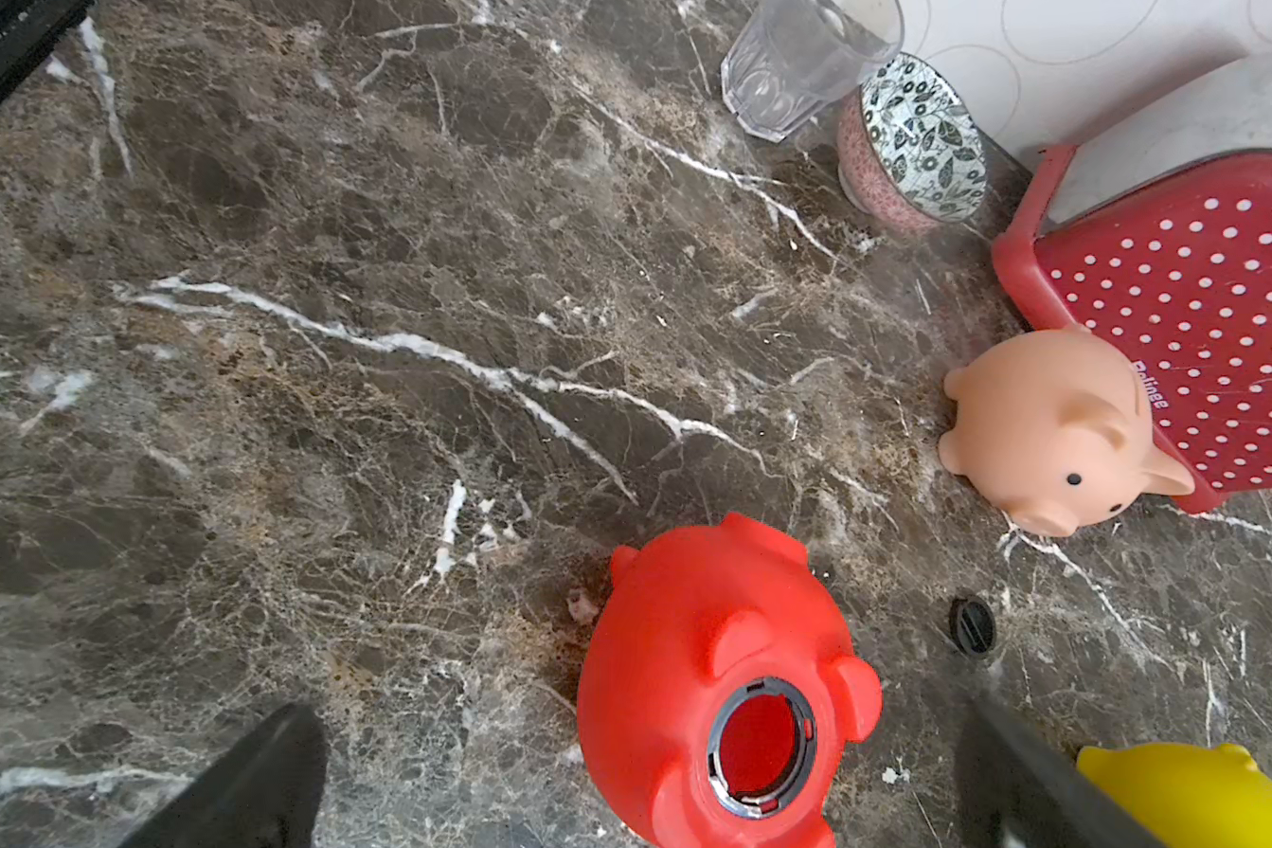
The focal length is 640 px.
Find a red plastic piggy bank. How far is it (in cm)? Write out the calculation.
Position in the image: (730, 692)
Opposite edges: (589, 652), (863, 738)
Size in pixels = sqrt((863 - 589)^2 + (738 - 652)^2) = 287 px
Actual size ≈ 10.4 cm
Distance = focal length * actual size / size in pixels = 640 * 10.4 / 287 = 23.2 cm
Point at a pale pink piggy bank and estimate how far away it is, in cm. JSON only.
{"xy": [1052, 446], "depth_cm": 36.2}
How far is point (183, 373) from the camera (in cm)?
25.5
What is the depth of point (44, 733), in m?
0.212
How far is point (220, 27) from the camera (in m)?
0.296
